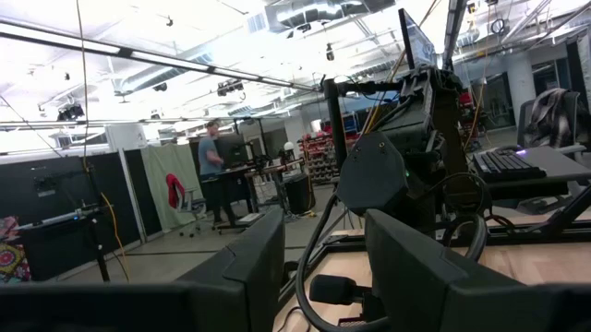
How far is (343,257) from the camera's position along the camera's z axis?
831 mm

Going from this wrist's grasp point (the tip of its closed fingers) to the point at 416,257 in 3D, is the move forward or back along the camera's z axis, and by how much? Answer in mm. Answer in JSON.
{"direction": "back", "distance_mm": 42}

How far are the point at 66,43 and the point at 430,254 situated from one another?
14.937 feet

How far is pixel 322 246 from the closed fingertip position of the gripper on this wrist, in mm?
824

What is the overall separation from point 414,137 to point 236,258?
30.2 cm

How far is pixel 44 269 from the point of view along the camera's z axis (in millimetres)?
3244

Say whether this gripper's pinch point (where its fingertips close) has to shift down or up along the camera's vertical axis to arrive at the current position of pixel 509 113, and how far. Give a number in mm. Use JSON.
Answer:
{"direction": "up", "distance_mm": 858}

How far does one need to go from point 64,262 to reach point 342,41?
16.622 feet

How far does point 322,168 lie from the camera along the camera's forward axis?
4875 mm

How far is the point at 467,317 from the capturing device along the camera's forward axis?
0.167 feet

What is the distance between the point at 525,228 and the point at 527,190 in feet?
0.916

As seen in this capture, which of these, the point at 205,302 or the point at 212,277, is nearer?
the point at 205,302

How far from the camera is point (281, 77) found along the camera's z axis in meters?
5.508

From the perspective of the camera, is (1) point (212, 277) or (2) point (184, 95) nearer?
(1) point (212, 277)

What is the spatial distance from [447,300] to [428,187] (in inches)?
10.46

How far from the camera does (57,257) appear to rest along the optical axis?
11.019 feet

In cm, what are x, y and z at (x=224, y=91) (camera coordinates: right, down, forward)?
(-134.7, -142.0, 548.0)

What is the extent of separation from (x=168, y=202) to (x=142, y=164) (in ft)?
2.523

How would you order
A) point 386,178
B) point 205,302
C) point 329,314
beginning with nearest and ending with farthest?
1. point 205,302
2. point 386,178
3. point 329,314

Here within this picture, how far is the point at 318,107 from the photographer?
5.475 metres

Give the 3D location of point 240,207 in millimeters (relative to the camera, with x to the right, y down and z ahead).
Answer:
(-927, 611, 4807)

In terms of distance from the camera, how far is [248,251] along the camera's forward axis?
0.072m

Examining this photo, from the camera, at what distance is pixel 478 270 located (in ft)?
0.203

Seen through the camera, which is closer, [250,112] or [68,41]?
[68,41]

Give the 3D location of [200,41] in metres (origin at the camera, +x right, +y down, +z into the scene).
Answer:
(-1.433, -1.872, 4.373)

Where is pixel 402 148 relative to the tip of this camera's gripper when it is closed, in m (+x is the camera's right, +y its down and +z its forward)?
(0.107, -0.042, 0.226)

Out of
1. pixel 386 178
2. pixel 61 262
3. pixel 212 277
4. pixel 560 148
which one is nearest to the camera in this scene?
pixel 212 277
